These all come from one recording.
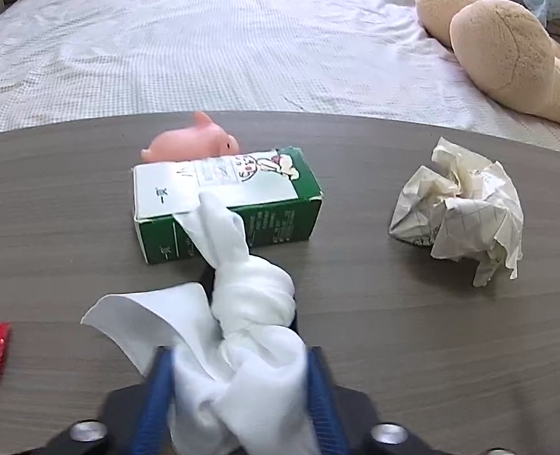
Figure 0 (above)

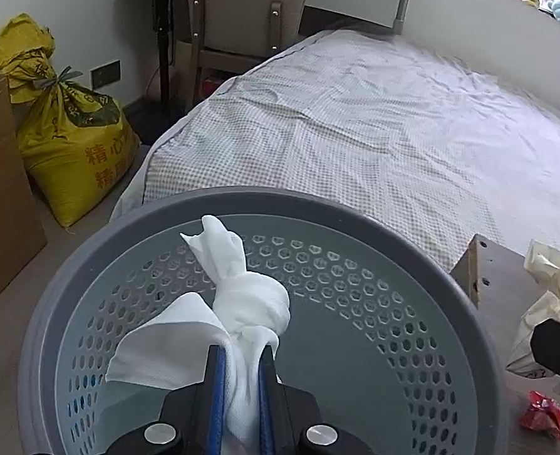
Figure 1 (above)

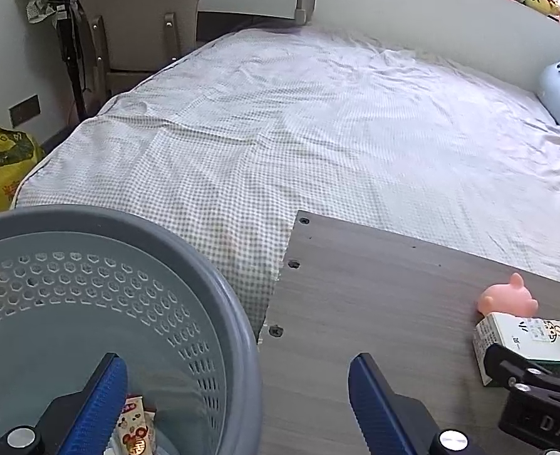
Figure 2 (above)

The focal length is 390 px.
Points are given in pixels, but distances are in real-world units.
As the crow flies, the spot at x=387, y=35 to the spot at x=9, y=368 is 1742 mm.
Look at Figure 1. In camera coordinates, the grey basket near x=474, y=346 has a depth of 210 mm.
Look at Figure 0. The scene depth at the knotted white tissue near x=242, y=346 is 115 mm.
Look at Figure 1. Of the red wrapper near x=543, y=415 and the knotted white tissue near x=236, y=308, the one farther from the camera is the red wrapper.
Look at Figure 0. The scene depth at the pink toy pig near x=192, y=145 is 181 mm.
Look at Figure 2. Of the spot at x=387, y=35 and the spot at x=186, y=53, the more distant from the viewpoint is the spot at x=387, y=35.
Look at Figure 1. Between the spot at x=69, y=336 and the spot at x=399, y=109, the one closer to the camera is the spot at x=69, y=336.
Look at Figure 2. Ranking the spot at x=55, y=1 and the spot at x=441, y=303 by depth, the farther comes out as the spot at x=55, y=1.
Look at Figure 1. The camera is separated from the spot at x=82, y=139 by 1026 mm.
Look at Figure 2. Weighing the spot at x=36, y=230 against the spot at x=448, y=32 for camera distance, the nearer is the spot at x=36, y=230.
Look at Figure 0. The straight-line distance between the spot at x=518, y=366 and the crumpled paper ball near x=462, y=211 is 83 mm.
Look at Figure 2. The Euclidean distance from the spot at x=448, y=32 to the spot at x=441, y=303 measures 1630 mm.
